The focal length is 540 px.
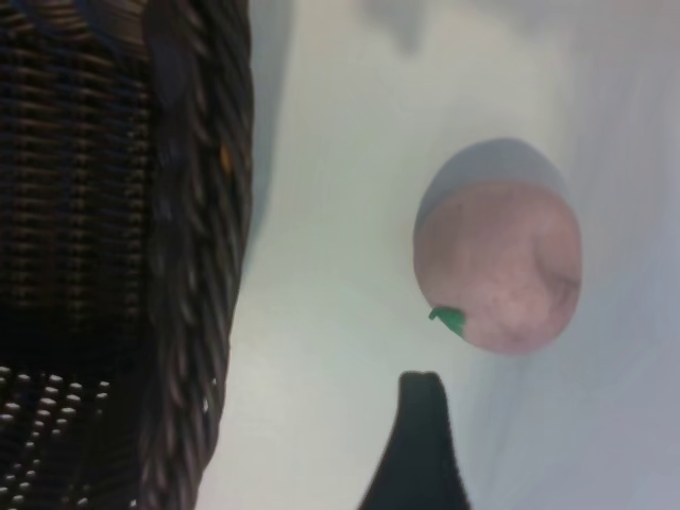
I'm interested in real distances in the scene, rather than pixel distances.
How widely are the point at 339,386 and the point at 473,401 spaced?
0.074m

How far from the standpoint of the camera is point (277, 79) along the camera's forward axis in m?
0.262

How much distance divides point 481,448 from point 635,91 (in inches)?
8.02

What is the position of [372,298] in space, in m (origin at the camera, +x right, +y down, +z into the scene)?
(0.015, 0.029, 0.285)

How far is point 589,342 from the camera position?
0.296 metres

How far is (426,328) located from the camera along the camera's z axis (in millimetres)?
290

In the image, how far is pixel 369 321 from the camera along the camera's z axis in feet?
0.942

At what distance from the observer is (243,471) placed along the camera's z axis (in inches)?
11.75

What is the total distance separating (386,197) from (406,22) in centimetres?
8.3

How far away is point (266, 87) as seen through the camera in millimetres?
262

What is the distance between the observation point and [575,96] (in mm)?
270

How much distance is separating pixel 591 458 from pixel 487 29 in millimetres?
238

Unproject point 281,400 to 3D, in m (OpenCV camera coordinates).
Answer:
(-0.033, 0.084, 0.293)

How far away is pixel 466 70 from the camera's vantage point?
266mm

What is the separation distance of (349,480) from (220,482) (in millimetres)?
70

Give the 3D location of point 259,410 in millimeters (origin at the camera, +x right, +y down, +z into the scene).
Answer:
(-45, 90, 293)

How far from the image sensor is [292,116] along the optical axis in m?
0.266

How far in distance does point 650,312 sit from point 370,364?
6.03 inches
